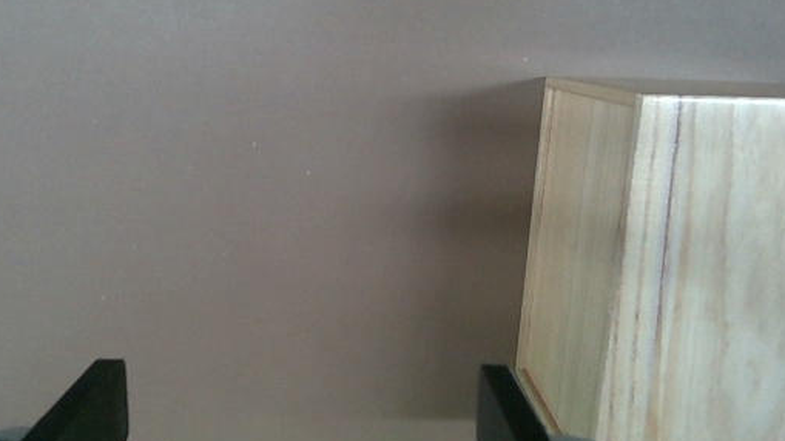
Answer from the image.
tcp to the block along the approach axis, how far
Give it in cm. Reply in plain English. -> About 29.5cm.
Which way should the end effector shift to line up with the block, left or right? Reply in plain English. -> Confirmed: right.
